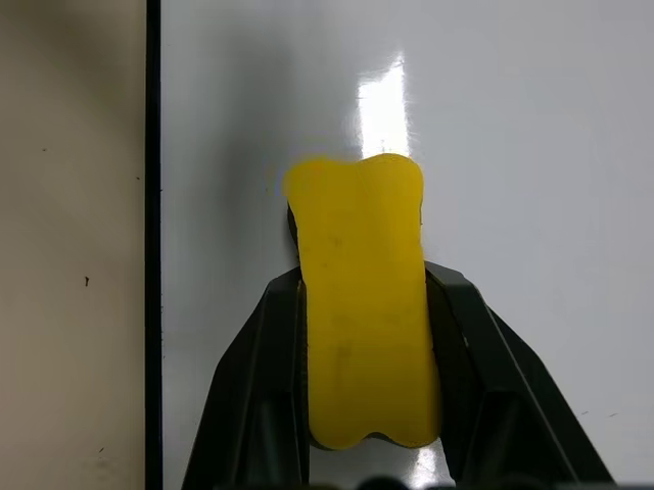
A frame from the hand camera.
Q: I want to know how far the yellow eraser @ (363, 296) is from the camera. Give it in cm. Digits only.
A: 8.4
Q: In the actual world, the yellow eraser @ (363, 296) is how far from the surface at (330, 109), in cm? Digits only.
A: 6.6
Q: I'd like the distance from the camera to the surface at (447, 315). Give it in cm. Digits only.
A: 7.5
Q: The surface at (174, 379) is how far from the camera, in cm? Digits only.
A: 10.8
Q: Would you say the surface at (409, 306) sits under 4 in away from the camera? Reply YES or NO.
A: YES
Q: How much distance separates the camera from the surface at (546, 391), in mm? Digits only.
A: 62
